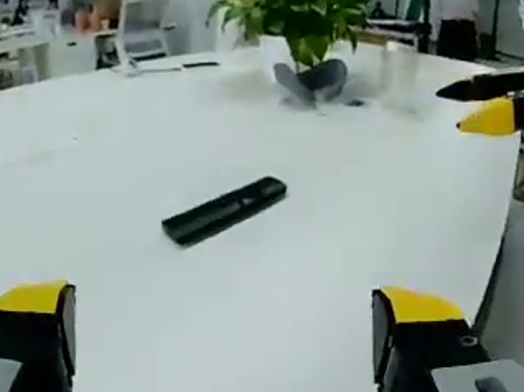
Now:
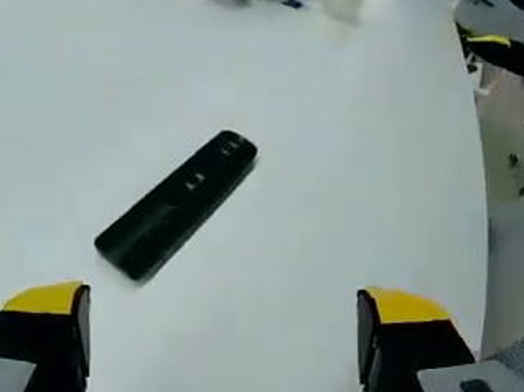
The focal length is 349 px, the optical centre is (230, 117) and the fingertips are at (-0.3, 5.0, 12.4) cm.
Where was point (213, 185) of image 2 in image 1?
[249, 203]
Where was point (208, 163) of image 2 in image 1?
[249, 192]
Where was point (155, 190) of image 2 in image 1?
[207, 203]
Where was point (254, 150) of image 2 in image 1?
[285, 188]
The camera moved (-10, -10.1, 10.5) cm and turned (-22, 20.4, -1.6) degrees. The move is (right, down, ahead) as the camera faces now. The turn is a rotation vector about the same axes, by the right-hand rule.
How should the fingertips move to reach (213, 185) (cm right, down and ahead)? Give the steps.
Same point in image 1: (249, 203)
Lens distortion: small
Corrected for the turn = (249, 203) rotated by (22, -20.4, 1.6) degrees = (120, 65)
Parallax in y = 65 - 185 = -120 px
Pixels from centre = 65 - 117 = -52 px
Depth = (focal length × move down - pixels from centre × move ahead) / parallax = (349 × (-10.1) - (-52) × 10.5) / (-120) = (-3524.9 - (-546)) / (-120) = -2978.9 / (-120) = 24.8 cm
Right of the camera = (x - centre x) × depth / focal length = (213 - 230) × 24.8 / 349 = -1.2 cm
Down from the camera = (y - centre y) × depth / focal length = (185 - 117) × 24.8 / 349 = 4.8 cm
Offset = (right, down, depth) - fingertips = (-1.2, 4.8, 24.8) - (-0.3, 5.0, 12.4) = (-0.9, -0.2, 12.4) cm
Between the fingers? no
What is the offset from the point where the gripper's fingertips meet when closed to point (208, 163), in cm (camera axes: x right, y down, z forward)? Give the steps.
Same point in image 1: (249, 192)
Lens distortion: small
Corrected for the turn = (249, 192) rotated by (22, -20.4, 1.6) degrees = (120, 54)
Parallax in y = 54 - 163 = -109 px
Pixels from centre = 54 - 117 = -63 px
Depth = (focal length × move down - pixels from centre × move ahead) / parallax = (349 × (-10.1) - (-63) × 10.5) / (-109) = (-3524.9 - (-661.5)) / (-109) = -2863.4 / (-109) = 26.3 cm
Right of the camera = (x - centre x) × depth / focal length = (208 - 230) × 26.3 / 349 = -1.7 cm
Down from the camera = (y - centre y) × depth / focal length = (163 - 117) × 26.3 / 349 = 3.5 cm
Offset = (right, down, depth) - fingertips = (-1.7, 3.5, 26.3) - (-0.3, 5.0, 12.4) = (-1.4, -1.5, 13.9) cm
Between the fingers? no
